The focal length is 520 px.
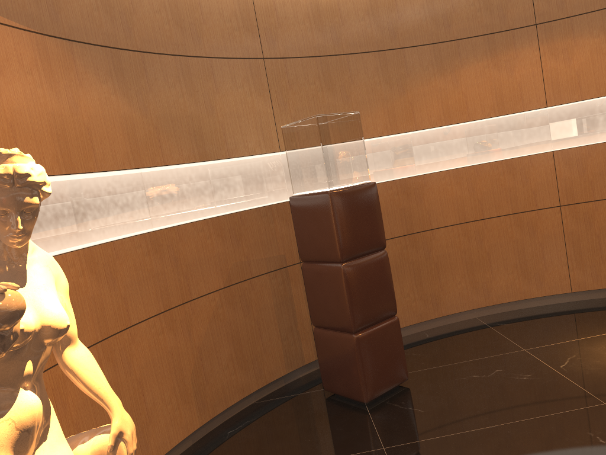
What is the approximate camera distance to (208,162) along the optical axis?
149 inches

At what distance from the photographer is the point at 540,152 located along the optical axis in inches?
191

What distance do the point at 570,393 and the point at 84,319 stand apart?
2.93 meters

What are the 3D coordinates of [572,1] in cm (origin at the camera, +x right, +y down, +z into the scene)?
(239, -200, 465)

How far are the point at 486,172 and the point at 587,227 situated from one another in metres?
1.07

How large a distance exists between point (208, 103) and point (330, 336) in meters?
1.89

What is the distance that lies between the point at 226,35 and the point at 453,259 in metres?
2.82

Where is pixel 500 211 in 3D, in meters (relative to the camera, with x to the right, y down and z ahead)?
(1.86, -0.15, 4.93)

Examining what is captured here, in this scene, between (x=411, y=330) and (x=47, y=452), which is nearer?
(x=47, y=452)

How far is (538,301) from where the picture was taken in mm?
5063

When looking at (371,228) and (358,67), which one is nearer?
(371,228)

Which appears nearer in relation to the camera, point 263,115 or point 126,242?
point 126,242

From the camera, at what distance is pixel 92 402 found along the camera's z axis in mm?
2749

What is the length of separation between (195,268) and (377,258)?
1265 mm

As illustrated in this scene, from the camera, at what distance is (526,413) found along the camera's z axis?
10.3 feet

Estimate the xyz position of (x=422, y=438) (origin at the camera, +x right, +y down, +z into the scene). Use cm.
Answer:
(70, 123, 307)

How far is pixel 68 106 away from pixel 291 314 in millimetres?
2272

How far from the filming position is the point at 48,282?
1594mm

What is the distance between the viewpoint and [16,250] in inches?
60.1

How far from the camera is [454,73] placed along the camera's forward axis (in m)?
4.80

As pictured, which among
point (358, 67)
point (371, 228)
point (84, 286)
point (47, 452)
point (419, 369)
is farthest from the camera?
point (358, 67)

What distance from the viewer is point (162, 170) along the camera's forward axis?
3.46 metres

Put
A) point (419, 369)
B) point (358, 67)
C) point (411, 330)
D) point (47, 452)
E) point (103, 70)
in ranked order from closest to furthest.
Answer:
1. point (47, 452)
2. point (103, 70)
3. point (419, 369)
4. point (358, 67)
5. point (411, 330)
